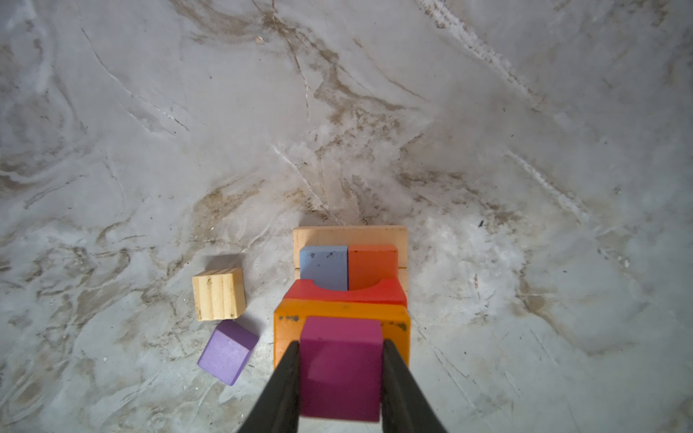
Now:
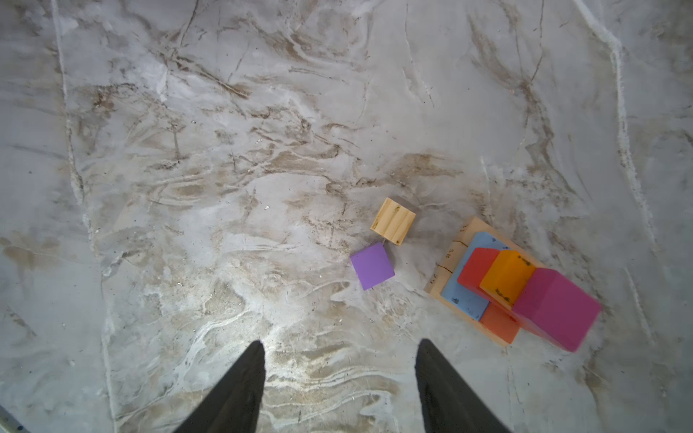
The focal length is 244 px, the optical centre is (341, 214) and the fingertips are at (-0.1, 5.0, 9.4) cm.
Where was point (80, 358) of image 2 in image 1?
out of view
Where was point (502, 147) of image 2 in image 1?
[288, 116]
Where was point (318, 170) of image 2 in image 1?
[124, 288]
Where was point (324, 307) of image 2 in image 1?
[219, 414]
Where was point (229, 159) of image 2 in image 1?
[40, 339]
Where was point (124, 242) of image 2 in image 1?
out of view
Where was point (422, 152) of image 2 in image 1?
[209, 191]
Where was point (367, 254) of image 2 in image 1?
[215, 344]
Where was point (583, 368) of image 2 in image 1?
[516, 297]
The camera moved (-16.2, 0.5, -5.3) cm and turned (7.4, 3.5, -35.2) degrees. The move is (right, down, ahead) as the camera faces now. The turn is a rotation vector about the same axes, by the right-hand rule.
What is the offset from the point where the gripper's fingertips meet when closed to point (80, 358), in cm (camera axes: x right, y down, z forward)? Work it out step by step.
In image 1: out of view, so can't triangulate
Depth: about 21.3 cm
Right of the camera: about -22.9 cm
Down from the camera: about 11.8 cm
Offset = (right, down, depth) - fingertips = (-22.9, 11.8, 21.3) - (-0.1, 5.0, 9.4) = (-22.8, 6.8, 11.9) cm
Would the fingertips close on that exact spot? no
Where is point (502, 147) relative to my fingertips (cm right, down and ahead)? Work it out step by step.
In image 1: (288, 116)
Lens distortion: small
Without the rotation = (288, 116) rotated by (-7.4, -3.5, 35.2) degrees = (331, 132)
Shift in x = 331 - 502 = -171 px
Pixels from centre = 331 - 341 = -10 px
Depth = (focal length * move right - pixels from centre * move ahead) / shift = (244 * (-16.2) - (-10) * (-5.3)) / (-171) = (-3952.8 - 53) / (-171) = -4005.8 / (-171) = 23.4 cm
Right of the camera: about 15.5 cm
Down from the camera: about -6.1 cm
Offset = (right, down, depth) - fingertips = (15.5, -6.1, 23.4) - (-0.1, 5.0, 9.4) = (15.6, -11.1, 14.0) cm
Would the fingertips close on that exact spot? no
